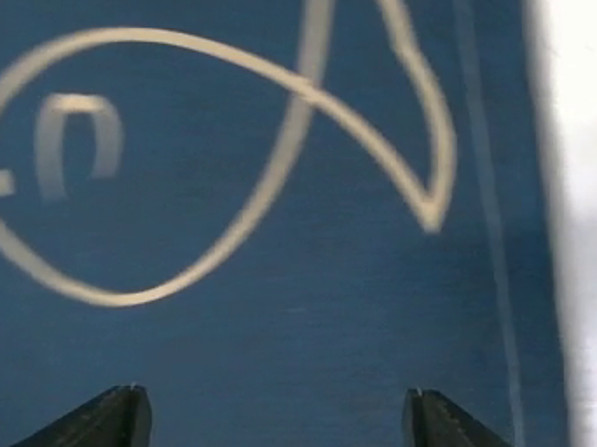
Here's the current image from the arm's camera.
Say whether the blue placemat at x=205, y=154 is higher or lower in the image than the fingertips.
Higher.
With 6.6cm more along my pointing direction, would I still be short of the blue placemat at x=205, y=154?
Yes.
